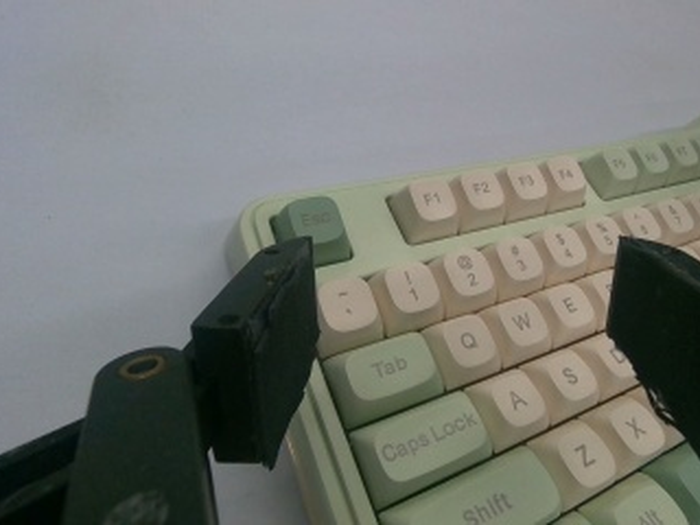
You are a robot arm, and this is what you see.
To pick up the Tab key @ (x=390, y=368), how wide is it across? roughly 16 millimeters
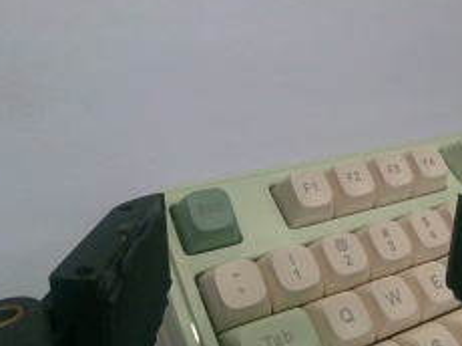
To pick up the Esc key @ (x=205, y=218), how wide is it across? roughly 19 millimeters
